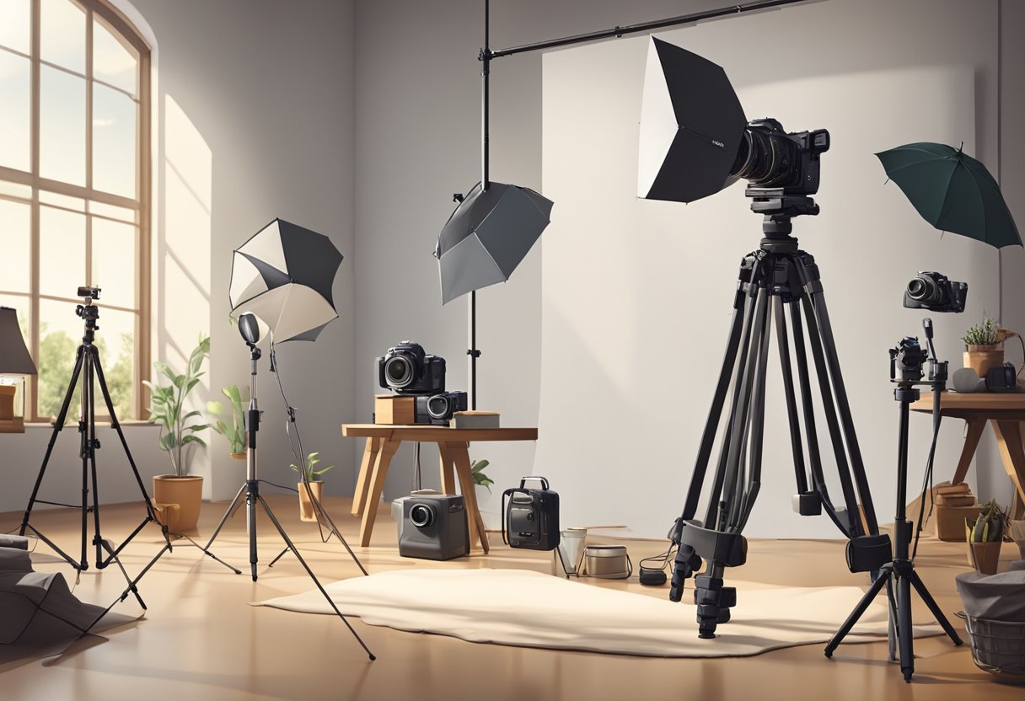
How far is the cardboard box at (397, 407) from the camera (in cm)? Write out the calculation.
Endpoints: (373, 408), (415, 408)
Physical size ≈ 20.4 cm
Size in pixels = 415 − 373 = 42 px
Focal length ≈ 980 px
Depth = focal length × physical size ÷ size in pixels = 980 × 20.4 ÷ 42 = 476.0 cm
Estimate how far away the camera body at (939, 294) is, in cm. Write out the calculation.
Endpoints: (905, 290), (966, 298)
Physical size ≈ 17.5 cm
Size in pixels = √((966 − 905)² + (298 − 290)²) = 62 px
Depth = focal length × physical size ÷ size in pixels = 980 × 17.5 ÷ 62 = 276.6 cm
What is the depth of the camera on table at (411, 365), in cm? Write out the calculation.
Endpoints: (377, 368), (445, 368)
Physical size ≈ 33.9 cm
Size in pixels = 445 − 377 = 68 px
Depth = focal length × physical size ÷ size in pixels = 980 × 33.9 ÷ 68 = 488.6 cm
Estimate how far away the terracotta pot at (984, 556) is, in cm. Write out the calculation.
Endpoints: (968, 549), (1000, 549)
Physical size ≈ 12.8 cm
Size in pixels = 1000 − 968 = 32 px
Depth = focal length × physical size ÷ size in pixels = 980 × 12.8 ÷ 32 = 392.0 cm
